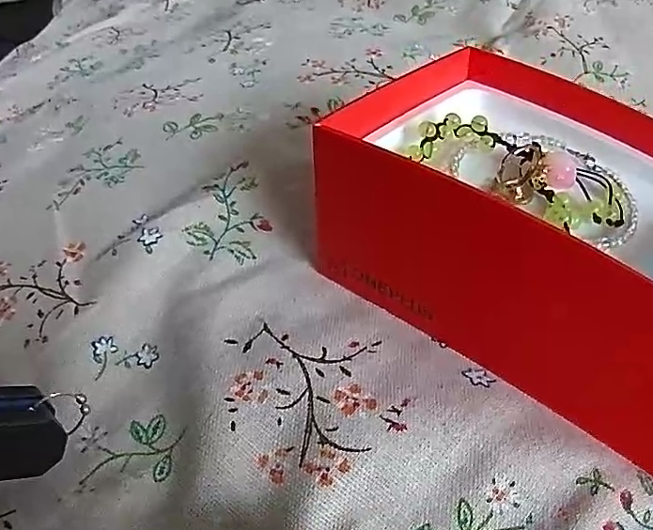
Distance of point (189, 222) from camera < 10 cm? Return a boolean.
False
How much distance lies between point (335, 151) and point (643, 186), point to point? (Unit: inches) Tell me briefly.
Point (643, 186) lies at a distance from point (335, 151) of about 4.1 in.
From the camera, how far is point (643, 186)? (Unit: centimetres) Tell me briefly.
Point (643, 186) has a depth from the camera of 17.7 cm.
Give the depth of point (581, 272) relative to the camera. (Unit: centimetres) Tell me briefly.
The depth of point (581, 272) is 12.6 cm.
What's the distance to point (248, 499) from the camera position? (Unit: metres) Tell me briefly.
The estimated depth of point (248, 499) from the camera is 0.136 m.
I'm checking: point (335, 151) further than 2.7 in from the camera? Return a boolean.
True
